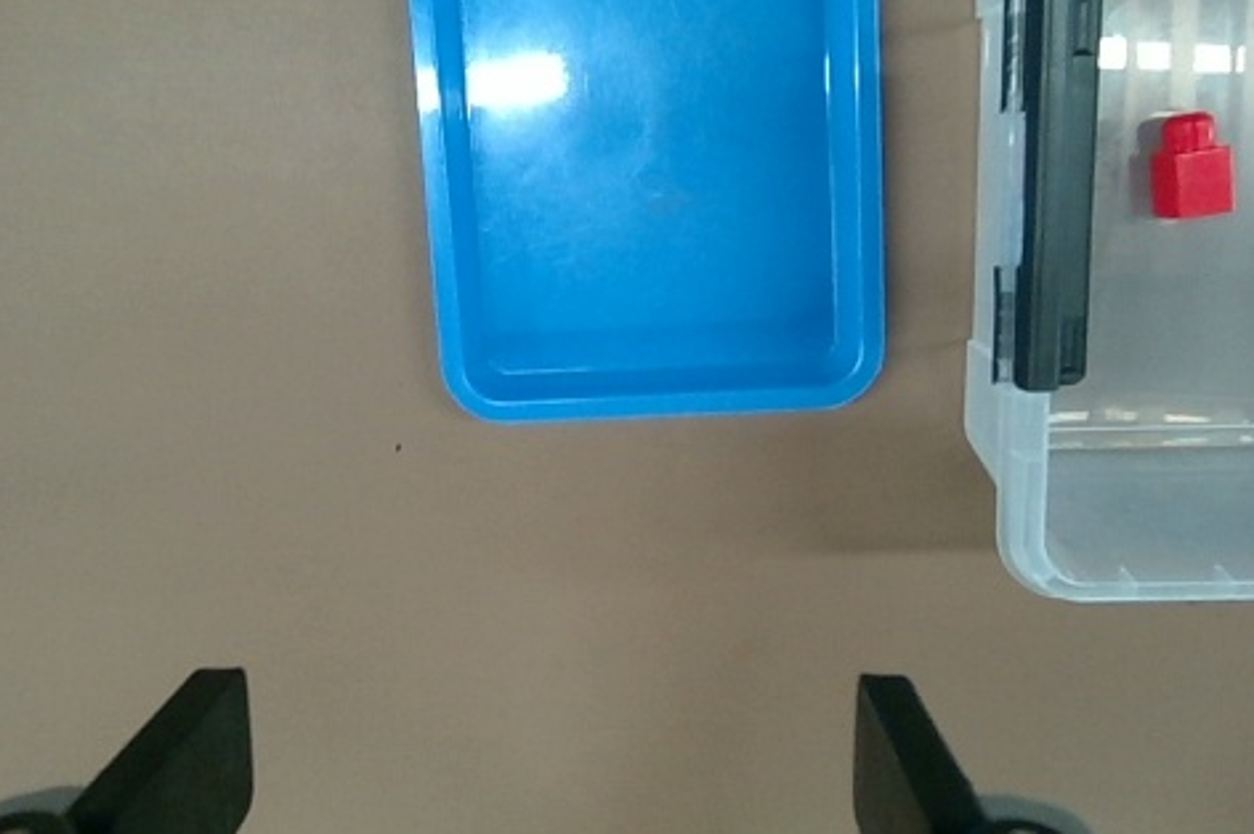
A snug case is made for the red block near column 1188, row 168 and another for the blue tray near column 646, row 3. Which case should the gripper reach for to store the red block near column 1188, row 168, the bigger box or the smaller box?
(A) the bigger box
(B) the smaller box
B

When packing a bag, which of the red block near column 1188, row 168 or the blue tray near column 646, row 3 is the less bulky item to fit in?
(A) the blue tray
(B) the red block
B

